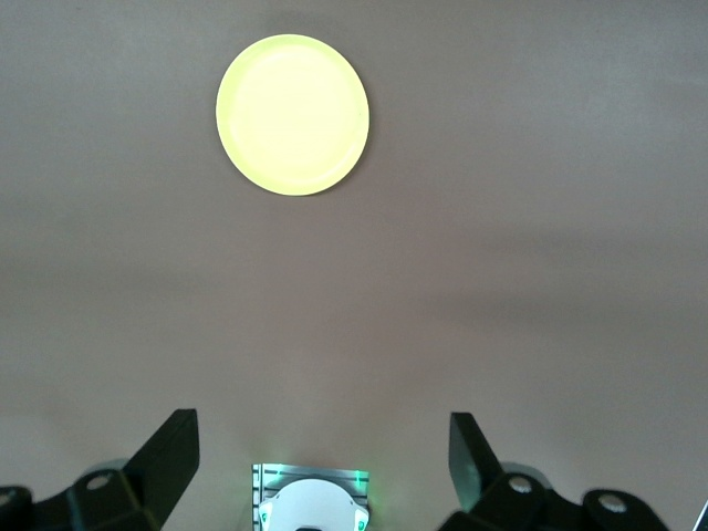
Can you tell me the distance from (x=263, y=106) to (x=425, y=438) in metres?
0.546

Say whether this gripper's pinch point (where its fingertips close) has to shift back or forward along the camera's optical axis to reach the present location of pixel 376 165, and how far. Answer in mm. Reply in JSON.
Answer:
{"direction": "forward", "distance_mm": 382}

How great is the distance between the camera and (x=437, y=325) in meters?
0.618

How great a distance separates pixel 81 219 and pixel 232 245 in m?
0.208

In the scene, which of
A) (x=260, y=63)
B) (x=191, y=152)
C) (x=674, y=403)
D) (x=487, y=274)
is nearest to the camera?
(x=260, y=63)

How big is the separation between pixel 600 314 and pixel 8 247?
839 millimetres

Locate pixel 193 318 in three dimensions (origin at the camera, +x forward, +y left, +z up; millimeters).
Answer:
(622, 239, -74)

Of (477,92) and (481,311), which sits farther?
(481,311)

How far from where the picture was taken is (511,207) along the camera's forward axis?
560mm

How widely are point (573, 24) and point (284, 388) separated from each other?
0.614 metres

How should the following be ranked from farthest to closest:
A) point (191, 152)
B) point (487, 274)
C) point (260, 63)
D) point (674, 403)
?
point (674, 403), point (487, 274), point (191, 152), point (260, 63)

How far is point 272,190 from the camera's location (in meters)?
0.550

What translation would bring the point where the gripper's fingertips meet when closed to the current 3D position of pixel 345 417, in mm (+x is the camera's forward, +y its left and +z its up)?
(510, 7, -177)

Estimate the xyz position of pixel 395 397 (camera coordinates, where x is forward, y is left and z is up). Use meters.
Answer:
(0.659, -0.059, -0.201)

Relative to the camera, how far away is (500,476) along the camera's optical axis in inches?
4.39

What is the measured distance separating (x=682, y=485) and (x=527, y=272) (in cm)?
47.8

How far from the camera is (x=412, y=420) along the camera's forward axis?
67.2 centimetres

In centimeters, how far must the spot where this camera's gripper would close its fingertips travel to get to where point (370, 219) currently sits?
42.5

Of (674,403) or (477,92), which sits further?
(674,403)

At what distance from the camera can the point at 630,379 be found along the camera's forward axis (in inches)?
25.20

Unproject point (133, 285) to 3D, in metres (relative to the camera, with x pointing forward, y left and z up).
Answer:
(0.608, 0.319, -0.027)

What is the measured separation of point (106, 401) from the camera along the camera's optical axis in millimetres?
673

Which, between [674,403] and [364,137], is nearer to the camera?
[364,137]

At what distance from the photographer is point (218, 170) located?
1.812 ft

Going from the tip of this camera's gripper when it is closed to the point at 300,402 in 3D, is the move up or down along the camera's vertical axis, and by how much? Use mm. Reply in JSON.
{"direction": "down", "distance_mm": 150}

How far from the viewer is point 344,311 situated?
0.614 meters

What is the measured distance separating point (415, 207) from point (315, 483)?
1.557 feet
